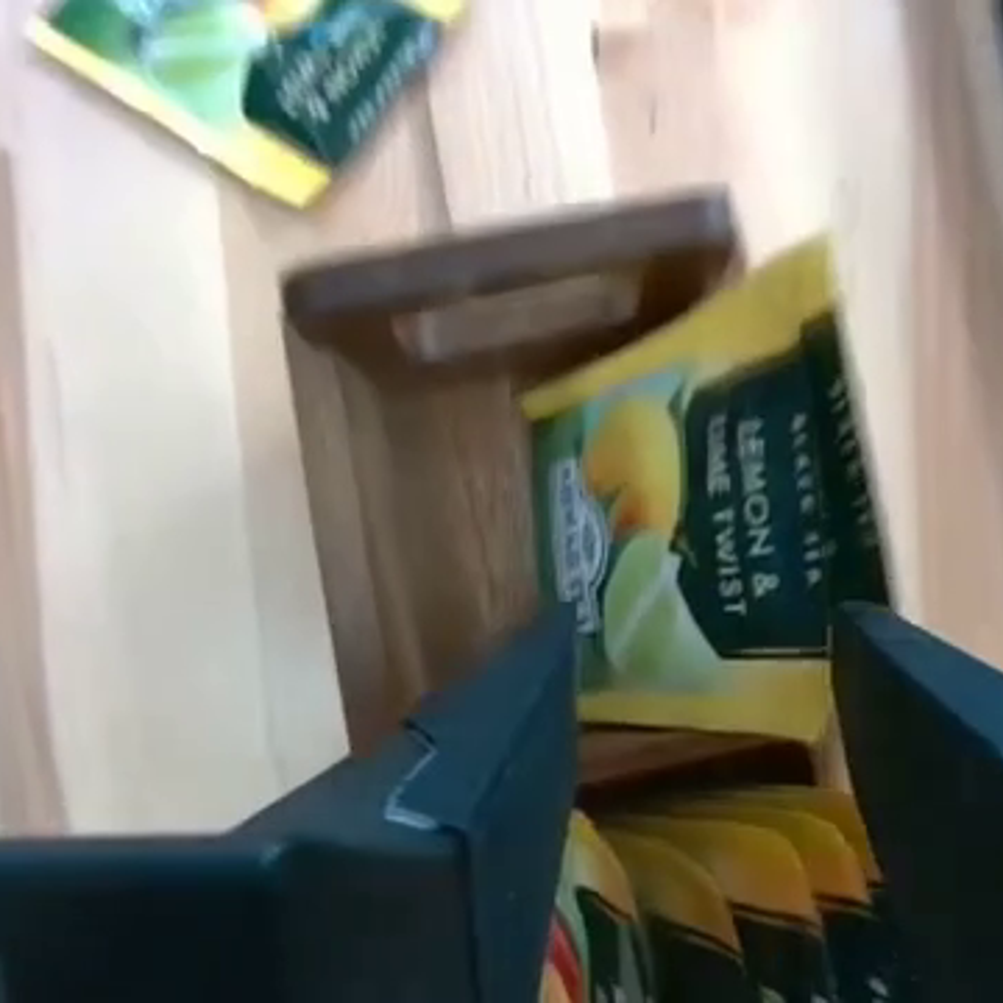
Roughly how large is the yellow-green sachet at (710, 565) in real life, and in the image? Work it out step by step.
Actual size ≈ 6.6 cm
Endpoints: (672, 325), (737, 732)
Apparent size = sqrt((737 - 672)^2 + (732 - 325)^2) = 412 px
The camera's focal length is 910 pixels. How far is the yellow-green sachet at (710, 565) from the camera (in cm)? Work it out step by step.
Depth = focal length * actual size / apparent size = 910 * 6.6 / 412 = 14.6 cm
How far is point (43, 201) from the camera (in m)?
0.199
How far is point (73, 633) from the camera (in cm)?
18.7
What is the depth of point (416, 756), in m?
0.068
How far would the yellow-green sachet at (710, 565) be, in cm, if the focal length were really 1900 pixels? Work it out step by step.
Depth = focal length * actual size / apparent size = 1900 * 6.6 / 412 = 30.4 cm
